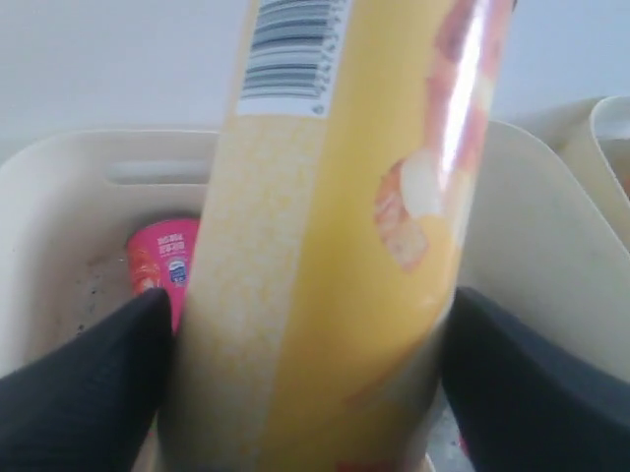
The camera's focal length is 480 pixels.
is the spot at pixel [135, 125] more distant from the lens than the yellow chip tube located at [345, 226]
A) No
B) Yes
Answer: B) Yes
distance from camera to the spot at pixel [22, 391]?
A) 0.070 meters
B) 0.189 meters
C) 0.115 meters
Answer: A) 0.070 meters
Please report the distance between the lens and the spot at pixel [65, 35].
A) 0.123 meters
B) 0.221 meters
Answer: B) 0.221 meters
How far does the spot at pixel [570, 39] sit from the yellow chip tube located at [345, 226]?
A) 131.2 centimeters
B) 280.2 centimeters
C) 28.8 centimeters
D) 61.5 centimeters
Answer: C) 28.8 centimeters
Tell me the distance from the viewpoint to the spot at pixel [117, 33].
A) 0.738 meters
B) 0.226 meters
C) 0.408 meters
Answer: B) 0.226 meters
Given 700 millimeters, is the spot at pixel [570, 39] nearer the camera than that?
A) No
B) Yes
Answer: B) Yes
